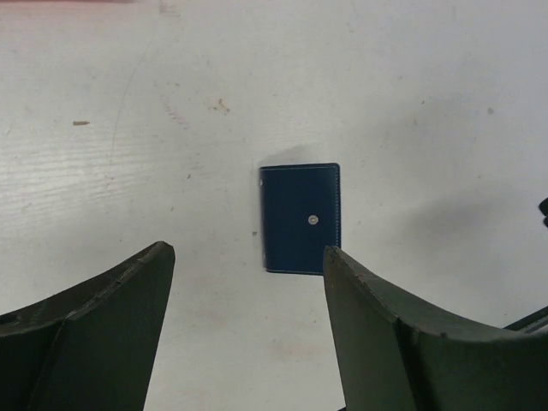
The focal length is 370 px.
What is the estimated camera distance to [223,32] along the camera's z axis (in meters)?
0.359

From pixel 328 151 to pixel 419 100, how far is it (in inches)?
6.21

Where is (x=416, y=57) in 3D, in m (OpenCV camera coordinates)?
(0.179, -0.186, 0.474)

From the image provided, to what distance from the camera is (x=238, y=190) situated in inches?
14.46

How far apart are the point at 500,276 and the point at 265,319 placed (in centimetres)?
38.4

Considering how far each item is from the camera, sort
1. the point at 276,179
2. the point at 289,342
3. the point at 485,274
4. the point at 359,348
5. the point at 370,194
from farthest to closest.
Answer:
1. the point at 485,274
2. the point at 370,194
3. the point at 289,342
4. the point at 276,179
5. the point at 359,348

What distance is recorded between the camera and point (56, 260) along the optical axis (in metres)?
0.295

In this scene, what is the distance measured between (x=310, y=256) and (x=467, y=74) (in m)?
0.363

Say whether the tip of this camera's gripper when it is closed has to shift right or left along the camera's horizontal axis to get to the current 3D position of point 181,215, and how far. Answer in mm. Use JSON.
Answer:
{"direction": "left", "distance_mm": 75}

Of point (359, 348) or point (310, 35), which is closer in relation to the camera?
point (359, 348)

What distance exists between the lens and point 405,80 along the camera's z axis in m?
0.466

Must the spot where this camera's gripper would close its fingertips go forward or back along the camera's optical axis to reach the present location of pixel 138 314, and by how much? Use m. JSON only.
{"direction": "back", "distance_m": 0.042}

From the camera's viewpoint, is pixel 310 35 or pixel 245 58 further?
pixel 310 35

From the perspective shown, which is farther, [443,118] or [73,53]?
[443,118]

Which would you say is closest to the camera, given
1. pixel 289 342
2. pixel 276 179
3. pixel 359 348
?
pixel 359 348

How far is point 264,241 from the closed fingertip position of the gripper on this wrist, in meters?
0.231

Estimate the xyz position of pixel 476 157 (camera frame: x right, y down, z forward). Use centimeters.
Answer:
(28.3, -6.6, 52.7)

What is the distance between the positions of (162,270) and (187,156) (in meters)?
0.226

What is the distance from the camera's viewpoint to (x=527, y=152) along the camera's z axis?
581 millimetres

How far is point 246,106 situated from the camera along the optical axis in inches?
14.58

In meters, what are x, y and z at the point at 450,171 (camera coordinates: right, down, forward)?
(0.236, -0.045, 0.504)

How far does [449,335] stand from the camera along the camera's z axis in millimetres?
63

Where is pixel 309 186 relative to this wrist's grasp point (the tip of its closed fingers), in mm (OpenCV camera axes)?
(45, -37, 206)

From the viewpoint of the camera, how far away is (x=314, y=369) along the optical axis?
0.409m

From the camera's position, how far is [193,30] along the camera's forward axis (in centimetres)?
34.5

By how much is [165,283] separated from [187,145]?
0.227m

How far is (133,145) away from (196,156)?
0.058m
